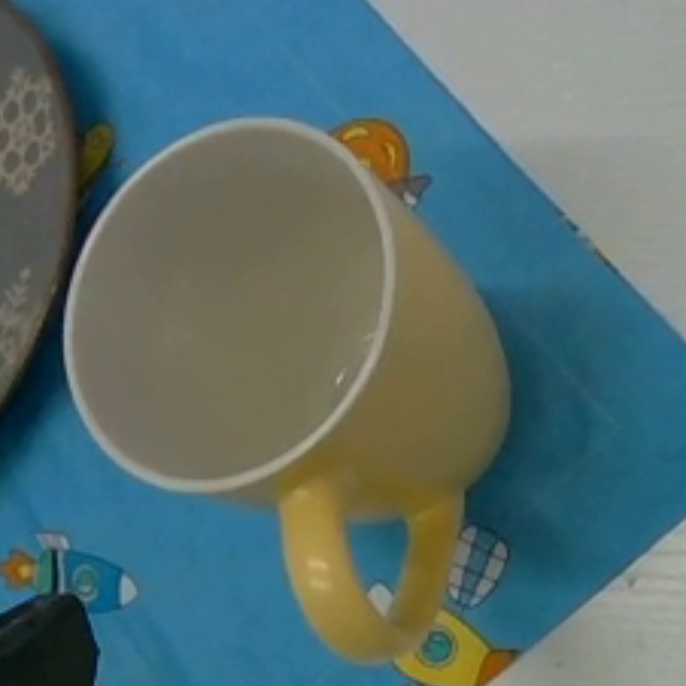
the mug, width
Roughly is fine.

about 0.07 m

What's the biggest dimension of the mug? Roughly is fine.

about 0.11 m

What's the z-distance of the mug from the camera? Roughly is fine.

about 0.30 m

